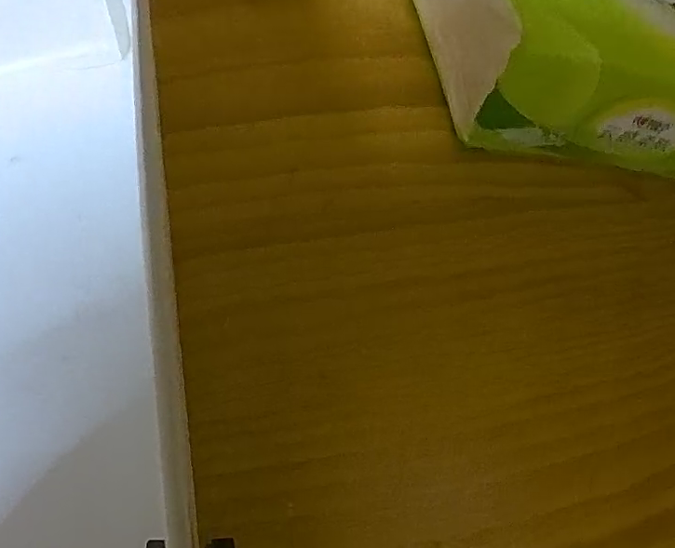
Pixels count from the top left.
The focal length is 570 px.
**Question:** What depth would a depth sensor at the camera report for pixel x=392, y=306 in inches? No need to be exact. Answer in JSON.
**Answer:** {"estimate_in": 7}

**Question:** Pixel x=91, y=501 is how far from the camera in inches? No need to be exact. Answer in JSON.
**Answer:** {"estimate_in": 6}

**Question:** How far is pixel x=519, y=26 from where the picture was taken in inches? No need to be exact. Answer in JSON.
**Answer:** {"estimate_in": 6}

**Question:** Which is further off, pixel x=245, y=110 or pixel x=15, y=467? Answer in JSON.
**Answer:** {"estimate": "pixel x=245, y=110"}

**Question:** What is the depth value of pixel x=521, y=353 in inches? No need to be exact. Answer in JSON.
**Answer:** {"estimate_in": 7}

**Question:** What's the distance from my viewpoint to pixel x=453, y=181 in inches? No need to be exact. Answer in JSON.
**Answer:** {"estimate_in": 8}

